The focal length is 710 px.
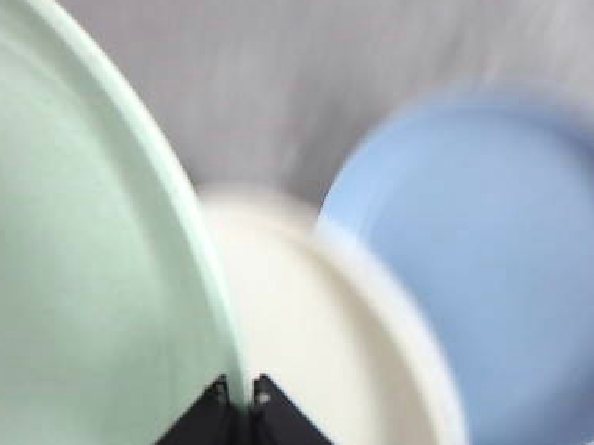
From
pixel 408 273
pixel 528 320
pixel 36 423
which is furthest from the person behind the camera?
pixel 408 273

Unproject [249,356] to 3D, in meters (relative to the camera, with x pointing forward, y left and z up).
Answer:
(0.344, 0.023, -0.066)

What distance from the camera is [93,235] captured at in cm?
14.8

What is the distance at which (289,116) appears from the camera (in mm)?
511

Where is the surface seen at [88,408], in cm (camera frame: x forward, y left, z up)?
(16.0, 4.8, -4.3)

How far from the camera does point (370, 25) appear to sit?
0.571 metres

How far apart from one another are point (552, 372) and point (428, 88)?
258mm

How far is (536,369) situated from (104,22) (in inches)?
14.24

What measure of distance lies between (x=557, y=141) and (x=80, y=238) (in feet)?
0.891

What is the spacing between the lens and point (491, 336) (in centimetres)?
39.5

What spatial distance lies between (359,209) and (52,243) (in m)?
0.269

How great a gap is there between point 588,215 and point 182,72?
0.282 metres

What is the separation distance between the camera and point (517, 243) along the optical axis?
382 mm

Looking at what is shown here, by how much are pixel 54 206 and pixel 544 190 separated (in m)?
0.281

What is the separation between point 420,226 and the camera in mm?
401

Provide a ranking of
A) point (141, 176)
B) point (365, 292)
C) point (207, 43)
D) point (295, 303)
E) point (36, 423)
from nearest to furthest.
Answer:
point (141, 176), point (36, 423), point (365, 292), point (295, 303), point (207, 43)

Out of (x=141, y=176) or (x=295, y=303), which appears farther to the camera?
(x=295, y=303)

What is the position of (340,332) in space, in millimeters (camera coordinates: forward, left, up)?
(299, -18, -47)

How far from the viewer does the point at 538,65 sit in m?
0.612

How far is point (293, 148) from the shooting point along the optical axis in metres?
0.501

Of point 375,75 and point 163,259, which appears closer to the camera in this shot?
point 163,259

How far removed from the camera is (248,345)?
0.343 meters

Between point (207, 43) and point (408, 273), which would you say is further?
point (207, 43)
